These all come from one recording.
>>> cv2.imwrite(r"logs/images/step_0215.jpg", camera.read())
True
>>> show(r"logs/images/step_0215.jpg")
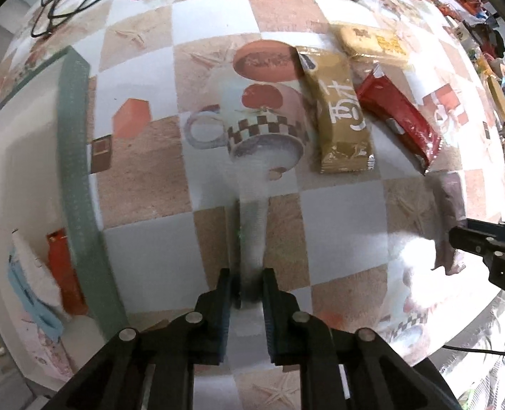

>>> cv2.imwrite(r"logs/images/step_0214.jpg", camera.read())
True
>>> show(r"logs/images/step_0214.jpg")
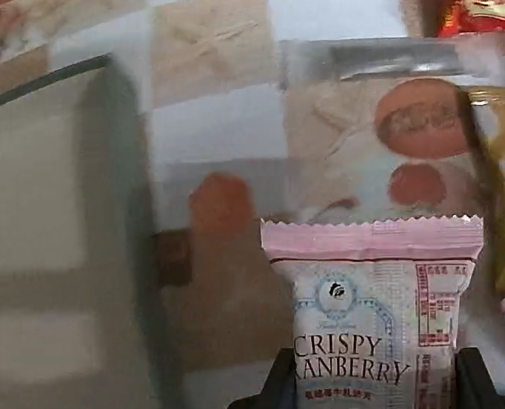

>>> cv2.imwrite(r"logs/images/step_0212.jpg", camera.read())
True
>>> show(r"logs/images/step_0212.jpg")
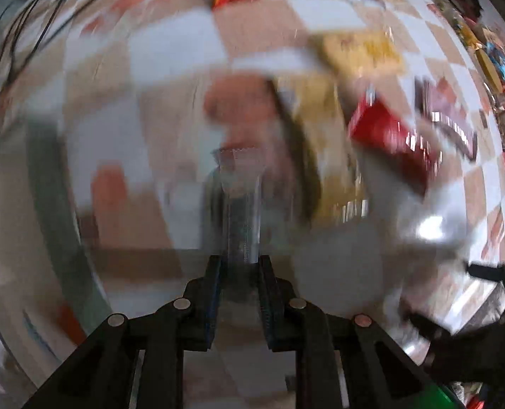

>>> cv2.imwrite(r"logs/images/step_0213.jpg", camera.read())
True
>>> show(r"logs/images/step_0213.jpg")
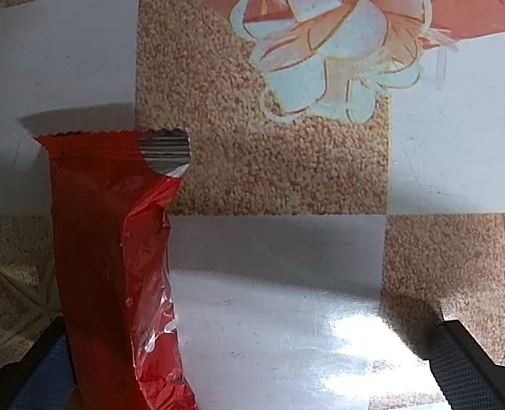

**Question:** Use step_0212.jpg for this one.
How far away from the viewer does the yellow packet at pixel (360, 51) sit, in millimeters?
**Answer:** 121

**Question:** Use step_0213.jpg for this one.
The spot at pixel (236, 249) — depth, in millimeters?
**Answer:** 134

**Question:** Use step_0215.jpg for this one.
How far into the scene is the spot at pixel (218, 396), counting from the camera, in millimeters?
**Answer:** 130

